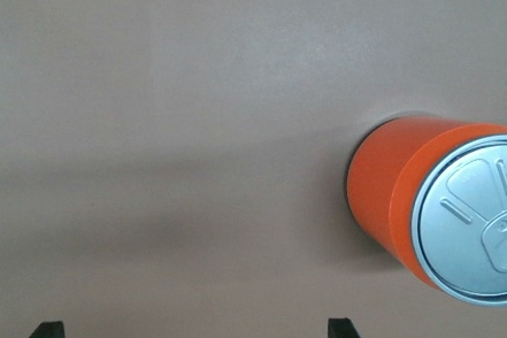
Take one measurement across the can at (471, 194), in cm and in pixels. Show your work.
True size: about 16.6 cm
Edge pixels: (429, 284), (504, 125)
Apparent size = sqrt((504 - 429)^2 + (284 - 125)^2) = 176 px
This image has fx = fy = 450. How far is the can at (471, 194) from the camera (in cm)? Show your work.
Distance from the camera = focal length * true size / apparent size = 450 * 16.6 / 176 = 42.4 cm
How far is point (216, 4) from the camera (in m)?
0.58
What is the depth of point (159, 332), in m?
0.66
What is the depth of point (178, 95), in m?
0.60
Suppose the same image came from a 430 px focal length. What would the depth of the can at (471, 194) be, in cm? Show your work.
Distance from the camera = focal length * true size / apparent size = 430 * 16.6 / 176 = 40.6 cm
